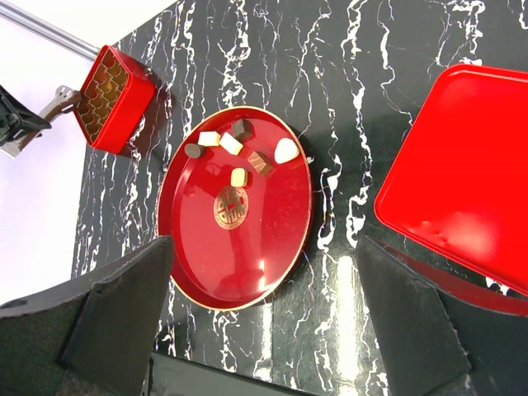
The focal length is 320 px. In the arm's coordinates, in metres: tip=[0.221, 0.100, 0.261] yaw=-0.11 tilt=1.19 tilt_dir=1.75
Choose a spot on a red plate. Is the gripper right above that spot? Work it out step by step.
Red plate: pixel (239, 238)
Going straight down, the gripper lands at: (402, 261)
Offset right in the picture ≈ -0.225 m
Offset up in the picture ≈ 0.040 m
Picture right, in the arm's axes = (cos(yaw), sin(yaw)) = (cos(-0.11), sin(-0.11)) = (0.994, -0.110)
Picture up, in the arm's axes = (-sin(yaw), cos(yaw)) = (0.110, 0.994)
Move = offset right × picture right + offset up × picture up = -0.225 × (0.994, -0.110) + 0.040 × (0.110, 0.994) = (-0.219, 0.065) m
New position = tip + move = (0.221, 0.100) + (-0.219, 0.065) = (0.002, 0.165) m
Length of the move = √((-0.219)² + 0.065²) = 0.228 m
Lined up (within 0.02 m)? 0.228 ≥ 0.02, so no
